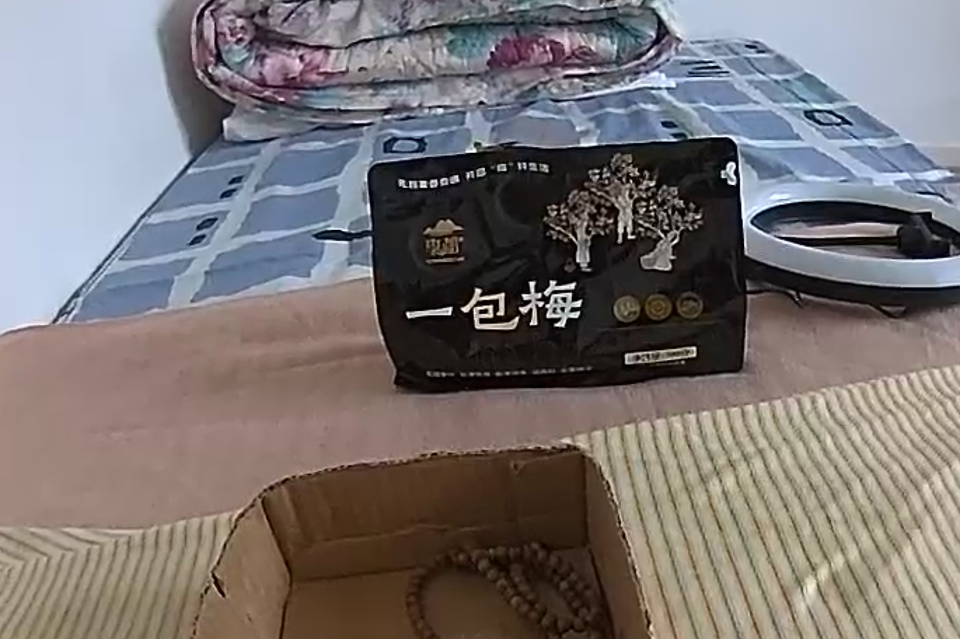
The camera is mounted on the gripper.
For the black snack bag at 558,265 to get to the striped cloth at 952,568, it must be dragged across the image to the right.
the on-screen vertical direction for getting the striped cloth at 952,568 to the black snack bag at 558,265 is up
